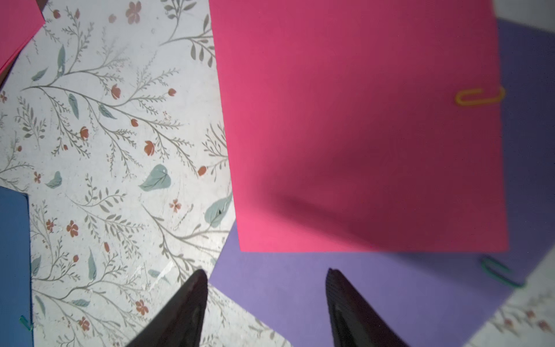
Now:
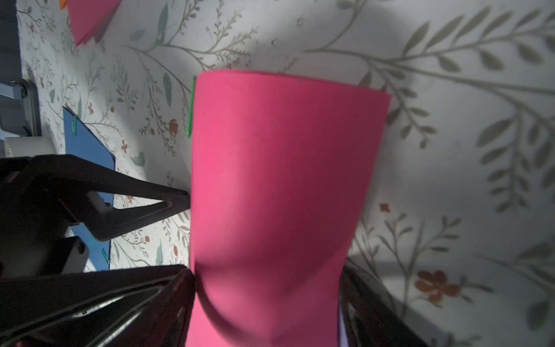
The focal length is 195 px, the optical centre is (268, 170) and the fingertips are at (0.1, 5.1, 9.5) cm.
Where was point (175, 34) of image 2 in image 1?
[73, 63]
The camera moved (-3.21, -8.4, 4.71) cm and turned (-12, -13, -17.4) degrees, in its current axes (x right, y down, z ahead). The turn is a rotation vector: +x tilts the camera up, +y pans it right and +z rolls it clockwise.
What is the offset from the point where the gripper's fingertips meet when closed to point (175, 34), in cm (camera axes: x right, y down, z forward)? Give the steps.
In image 1: (73, 63)
Lens distortion: small
Without the rotation = (73, 63) rotated by (12, 13, 17.4) degrees = (166, -22)
Shift in y = -22 − 34 = -56 px
Pixels from centre = -22 − 170 = -192 px
Depth = (focal length × move down − pixels from centre × move ahead) / shift = (195 × (-8.4) − (-192) × 4.71) / (-56) = (-1638 − (-904.32)) / (-56) = -733.68 / (-56) = 13.1 cm
Right of the camera ≈ -6.3 cm
Down from the camera ≈ -8.5 cm
From the fingertips = (right, down, depth) − fingertips = (-6.3, -8.5, 13.1) − (0.1, 5.1, 9.5) = (-6.4, -13.6, 3.6) cm
Would the fingertips close on that exact spot? no
